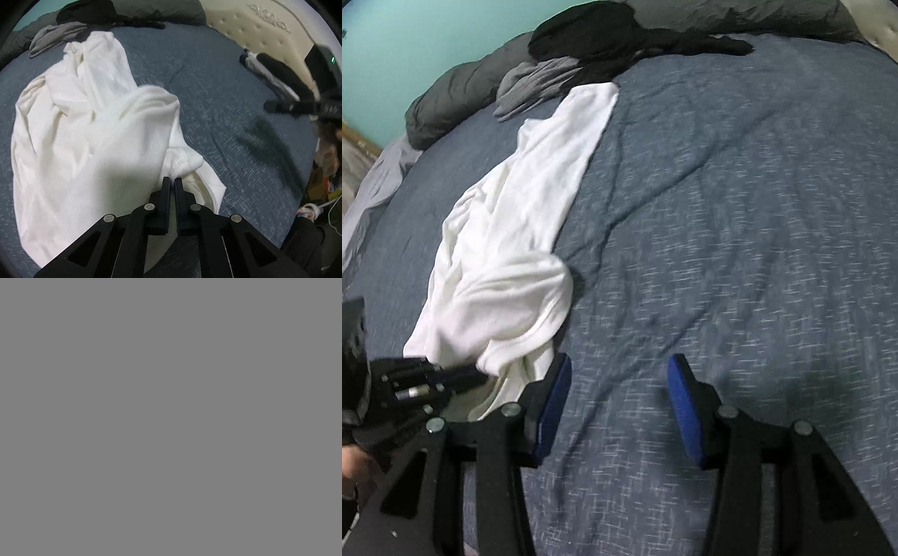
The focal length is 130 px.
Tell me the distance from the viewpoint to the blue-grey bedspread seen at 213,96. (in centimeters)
I'd estimate 24.6 centimeters.

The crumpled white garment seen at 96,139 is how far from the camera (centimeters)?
The crumpled white garment seen at 96,139 sits about 12.1 centimeters away.

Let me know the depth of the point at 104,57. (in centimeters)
Its depth is about 19.6 centimeters.

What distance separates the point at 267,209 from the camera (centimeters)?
The point at 267,209 sits about 15.1 centimeters away.

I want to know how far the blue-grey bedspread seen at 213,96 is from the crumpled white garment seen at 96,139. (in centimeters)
I get 22.6 centimeters.

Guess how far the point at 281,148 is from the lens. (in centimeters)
23.2 centimeters or so.

